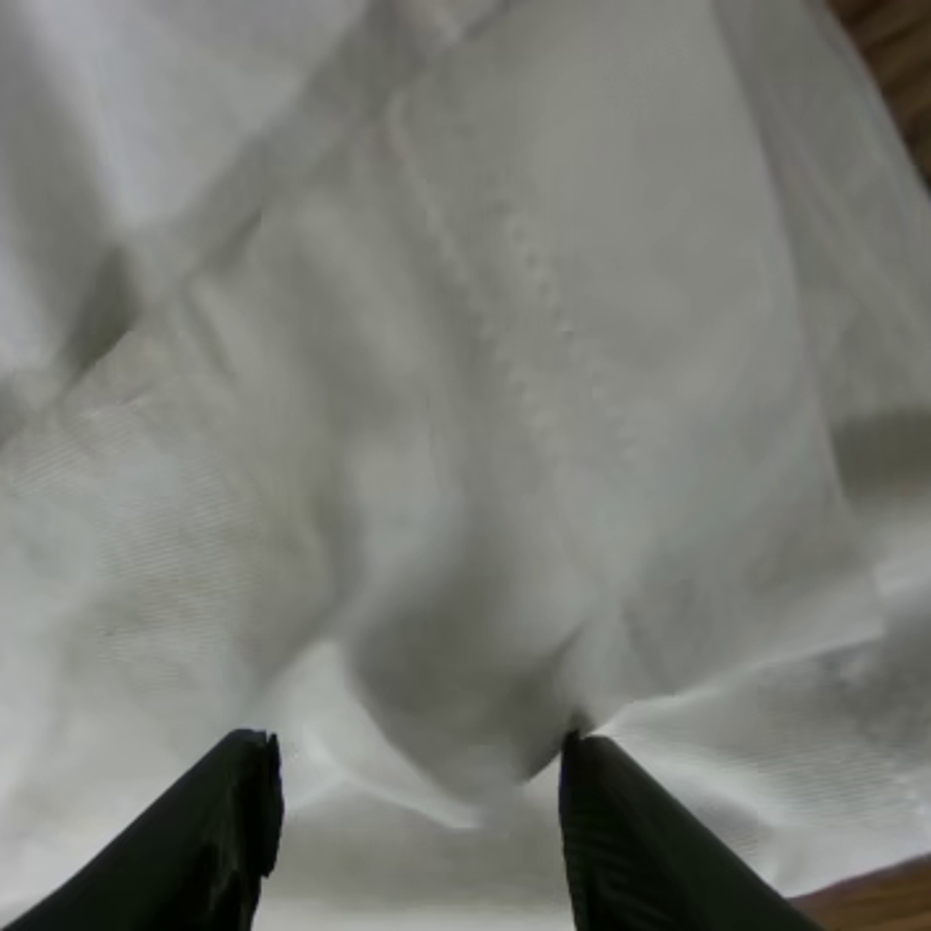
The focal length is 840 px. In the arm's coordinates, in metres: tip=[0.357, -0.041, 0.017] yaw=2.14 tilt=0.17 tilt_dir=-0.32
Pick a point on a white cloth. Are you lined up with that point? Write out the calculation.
White cloth: pixel (534, 443)
Spot straight below the gripper: (437, 654)
Gap right in the picture ≈ 0.011 m
Gap up in the picture ≈ 0.030 m
Picture right, in the arm's axes = (cos(yaw), sin(yaw)) = (cos(2.14), sin(2.14)) = (-0.539, 0.842)
Picture up, in the arm's axes = (-sin(yaw), cos(yaw)) = (-0.842, -0.539)
Move = gap right × picture right + gap up × picture up = 0.011 × (-0.539, 0.842) + 0.030 × (-0.842, -0.539) = (-0.031, -0.007) m
Goal = tip + move = (0.357, -0.041) + (-0.031, -0.007) = (0.326, -0.048) m
Distance to move = √((-0.031)² + (-0.007)²) = 0.032 m
Lined up (within 0.02 m)? 0.032 ≥ 0.02, so no
